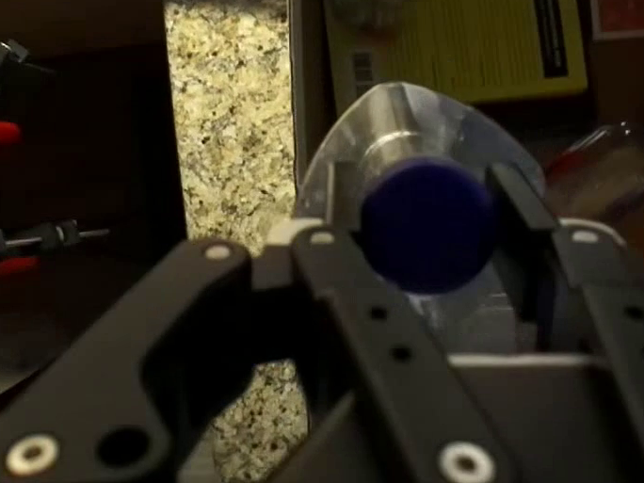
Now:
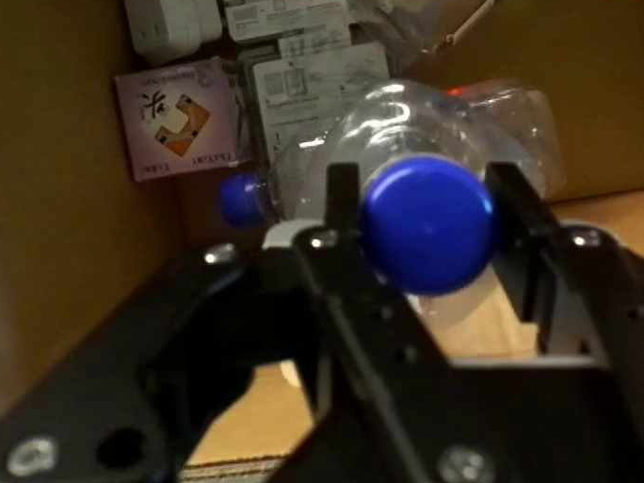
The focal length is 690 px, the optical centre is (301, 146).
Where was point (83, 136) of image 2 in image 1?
hidden
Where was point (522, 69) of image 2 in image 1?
hidden
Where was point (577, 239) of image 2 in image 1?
on the gripper
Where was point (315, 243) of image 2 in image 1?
on the gripper
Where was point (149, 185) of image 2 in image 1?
hidden
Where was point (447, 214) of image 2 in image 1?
moved
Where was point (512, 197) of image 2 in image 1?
on the gripper
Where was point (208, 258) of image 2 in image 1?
on the gripper
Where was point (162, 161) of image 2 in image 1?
hidden
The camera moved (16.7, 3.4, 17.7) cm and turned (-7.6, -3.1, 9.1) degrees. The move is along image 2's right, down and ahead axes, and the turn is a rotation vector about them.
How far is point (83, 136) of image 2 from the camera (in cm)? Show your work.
Match in image 1: hidden, so can't triangulate
Depth by eye ≈ 35.2 cm
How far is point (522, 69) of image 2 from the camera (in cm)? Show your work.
Match in image 1: hidden, so can't triangulate
Depth by eye ≈ 41.1 cm
